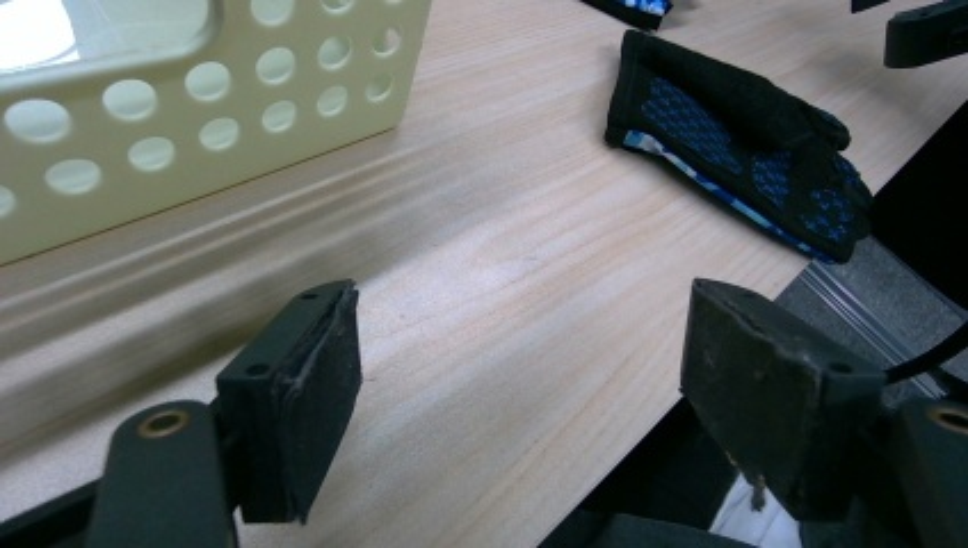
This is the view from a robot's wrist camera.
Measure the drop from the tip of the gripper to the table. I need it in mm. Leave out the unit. 24
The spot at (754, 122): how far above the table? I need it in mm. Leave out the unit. 16
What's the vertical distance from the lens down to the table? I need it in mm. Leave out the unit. 119
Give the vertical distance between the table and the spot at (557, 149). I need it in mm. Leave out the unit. 0
